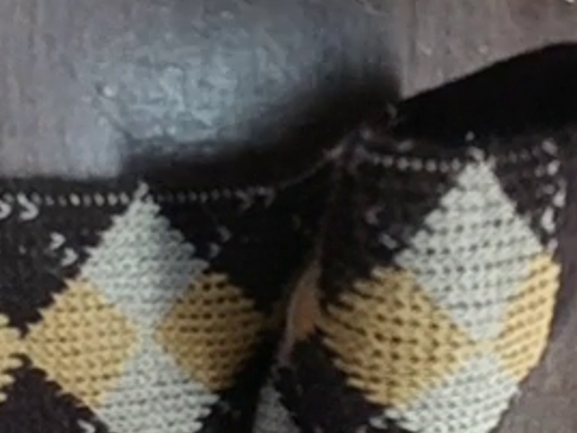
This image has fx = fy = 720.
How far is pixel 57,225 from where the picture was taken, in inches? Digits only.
3.2
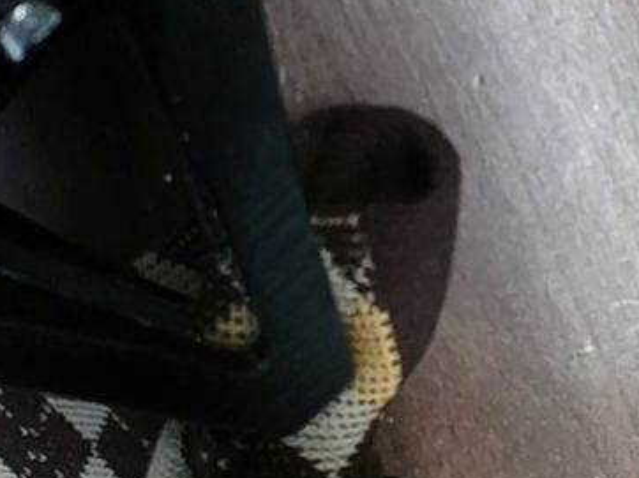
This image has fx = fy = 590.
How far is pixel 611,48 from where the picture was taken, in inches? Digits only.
3.5
